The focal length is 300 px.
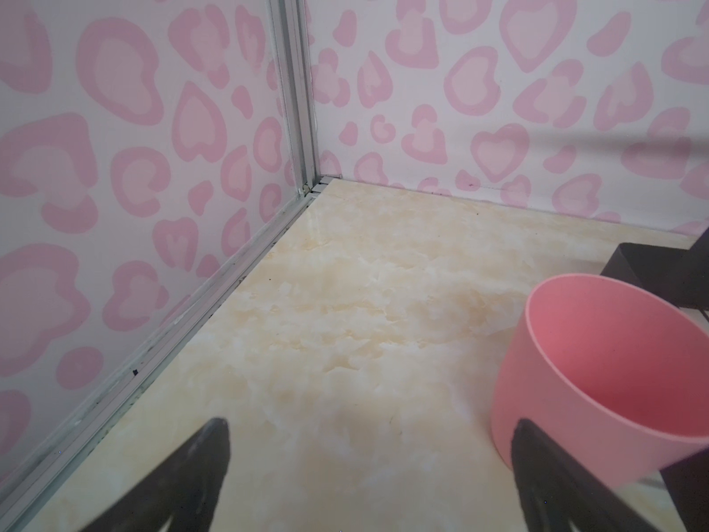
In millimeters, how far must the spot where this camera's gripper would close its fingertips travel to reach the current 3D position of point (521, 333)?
92

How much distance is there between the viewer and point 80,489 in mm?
186

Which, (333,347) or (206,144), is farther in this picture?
(206,144)

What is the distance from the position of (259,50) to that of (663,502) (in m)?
0.53

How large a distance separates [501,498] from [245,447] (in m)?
0.16

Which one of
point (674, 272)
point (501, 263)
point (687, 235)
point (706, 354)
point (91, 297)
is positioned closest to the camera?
point (706, 354)

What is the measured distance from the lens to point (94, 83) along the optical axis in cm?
23.6

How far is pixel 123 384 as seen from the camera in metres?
0.28

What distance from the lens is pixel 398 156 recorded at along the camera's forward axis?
45.9 centimetres

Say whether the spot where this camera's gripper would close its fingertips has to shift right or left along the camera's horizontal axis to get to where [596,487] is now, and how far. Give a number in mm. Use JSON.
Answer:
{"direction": "right", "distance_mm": 49}

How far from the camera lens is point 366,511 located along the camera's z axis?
0.558 feet

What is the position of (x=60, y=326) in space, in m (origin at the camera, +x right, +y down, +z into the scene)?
(-0.234, 0.046, 0.247)

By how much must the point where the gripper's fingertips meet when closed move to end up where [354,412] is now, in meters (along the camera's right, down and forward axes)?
(-0.003, 0.046, 0.116)

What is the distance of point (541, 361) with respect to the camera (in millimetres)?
123

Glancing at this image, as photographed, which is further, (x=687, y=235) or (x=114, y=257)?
(x=687, y=235)

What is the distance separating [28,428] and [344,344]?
25.0 cm

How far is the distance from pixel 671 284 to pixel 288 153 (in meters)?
0.48

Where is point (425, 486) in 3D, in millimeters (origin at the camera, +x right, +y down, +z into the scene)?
(43, 124, 177)

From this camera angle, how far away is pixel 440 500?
0.562ft

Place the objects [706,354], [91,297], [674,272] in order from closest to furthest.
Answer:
1. [706,354]
2. [674,272]
3. [91,297]

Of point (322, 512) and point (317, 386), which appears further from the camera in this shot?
point (317, 386)

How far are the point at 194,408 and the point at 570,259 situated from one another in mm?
383

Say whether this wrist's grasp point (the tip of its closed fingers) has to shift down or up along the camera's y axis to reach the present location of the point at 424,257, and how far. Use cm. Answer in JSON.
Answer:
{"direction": "up", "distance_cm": 6.0}

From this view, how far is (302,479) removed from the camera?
183 mm

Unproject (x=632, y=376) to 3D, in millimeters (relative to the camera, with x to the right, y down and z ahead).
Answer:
(153, 57, 157)

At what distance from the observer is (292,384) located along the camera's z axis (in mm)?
228

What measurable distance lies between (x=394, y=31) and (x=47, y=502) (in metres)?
0.50
